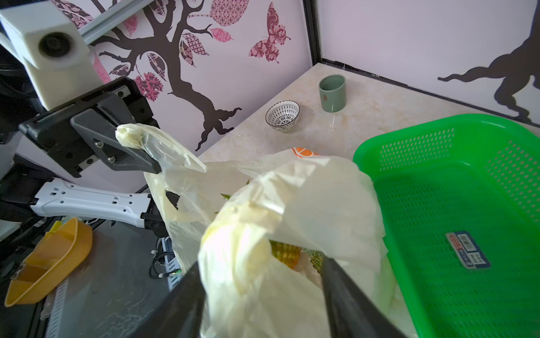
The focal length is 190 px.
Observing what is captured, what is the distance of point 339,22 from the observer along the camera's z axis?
674mm

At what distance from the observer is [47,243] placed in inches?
25.46

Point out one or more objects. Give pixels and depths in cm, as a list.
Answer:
- sticker label (467, 254): 31.9 cm

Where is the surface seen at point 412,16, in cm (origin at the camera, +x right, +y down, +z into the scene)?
(39.1, -35.4, 49.2)

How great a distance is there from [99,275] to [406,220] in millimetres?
839

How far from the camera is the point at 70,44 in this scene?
138 mm

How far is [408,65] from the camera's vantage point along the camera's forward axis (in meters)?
0.570

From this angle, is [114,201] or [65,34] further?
[114,201]

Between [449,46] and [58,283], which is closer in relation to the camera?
[449,46]

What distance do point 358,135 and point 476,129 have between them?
0.224 m

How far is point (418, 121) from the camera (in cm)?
49.6

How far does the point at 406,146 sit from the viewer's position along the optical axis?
1.303ft

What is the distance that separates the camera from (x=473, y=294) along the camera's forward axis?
0.291 metres

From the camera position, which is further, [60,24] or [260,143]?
[260,143]

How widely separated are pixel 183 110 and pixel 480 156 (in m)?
0.804

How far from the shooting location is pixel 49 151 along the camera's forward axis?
16.7cm

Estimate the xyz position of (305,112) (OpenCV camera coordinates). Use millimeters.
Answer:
(150, -163, 666)

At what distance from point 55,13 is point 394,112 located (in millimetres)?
661
